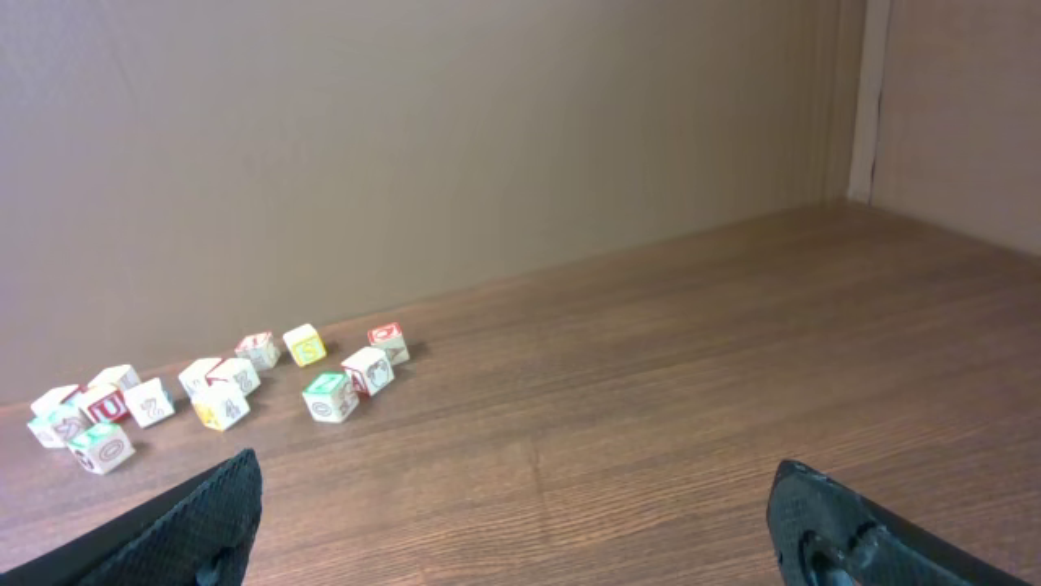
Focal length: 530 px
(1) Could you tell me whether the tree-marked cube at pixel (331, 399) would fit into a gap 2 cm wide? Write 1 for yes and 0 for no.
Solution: 0
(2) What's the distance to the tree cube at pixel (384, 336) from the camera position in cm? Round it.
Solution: 49 cm.
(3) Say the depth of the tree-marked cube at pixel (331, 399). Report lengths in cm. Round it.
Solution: 43 cm from the camera.
